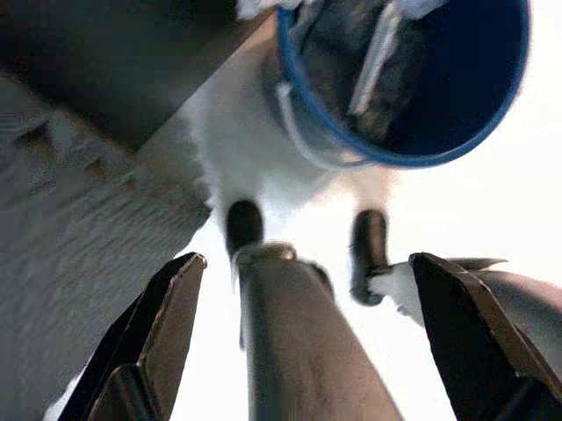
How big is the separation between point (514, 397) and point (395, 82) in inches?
20.52

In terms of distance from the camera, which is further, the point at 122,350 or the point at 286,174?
the point at 286,174

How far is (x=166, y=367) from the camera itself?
7.8 centimetres

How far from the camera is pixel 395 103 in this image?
0.538 meters

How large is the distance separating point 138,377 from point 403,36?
0.536 meters

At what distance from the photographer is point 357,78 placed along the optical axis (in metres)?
0.502

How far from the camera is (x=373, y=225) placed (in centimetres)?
66.4

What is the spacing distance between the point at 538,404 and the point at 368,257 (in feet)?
1.958

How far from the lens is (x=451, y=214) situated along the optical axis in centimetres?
69.7

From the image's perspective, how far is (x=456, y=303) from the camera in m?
0.088

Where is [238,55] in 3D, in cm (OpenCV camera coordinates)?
(-7.7, -26.5, 61.4)

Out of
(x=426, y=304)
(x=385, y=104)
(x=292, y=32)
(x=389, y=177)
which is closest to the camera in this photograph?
(x=426, y=304)

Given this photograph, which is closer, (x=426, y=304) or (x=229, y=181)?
(x=426, y=304)

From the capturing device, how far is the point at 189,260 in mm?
102

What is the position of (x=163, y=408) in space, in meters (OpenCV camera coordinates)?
(-0.025, 0.042, 0.075)

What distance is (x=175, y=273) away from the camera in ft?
0.300

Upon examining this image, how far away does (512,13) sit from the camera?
0.419 metres

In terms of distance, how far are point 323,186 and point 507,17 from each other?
14.15 inches

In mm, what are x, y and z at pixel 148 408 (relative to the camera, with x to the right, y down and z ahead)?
(-27, 40, 71)

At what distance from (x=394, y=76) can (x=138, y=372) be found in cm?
53.8

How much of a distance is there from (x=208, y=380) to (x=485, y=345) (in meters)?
0.658

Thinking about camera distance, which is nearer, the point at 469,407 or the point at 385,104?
the point at 469,407

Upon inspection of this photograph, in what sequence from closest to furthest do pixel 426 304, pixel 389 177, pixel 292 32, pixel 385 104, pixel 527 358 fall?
pixel 527 358 < pixel 426 304 < pixel 292 32 < pixel 385 104 < pixel 389 177
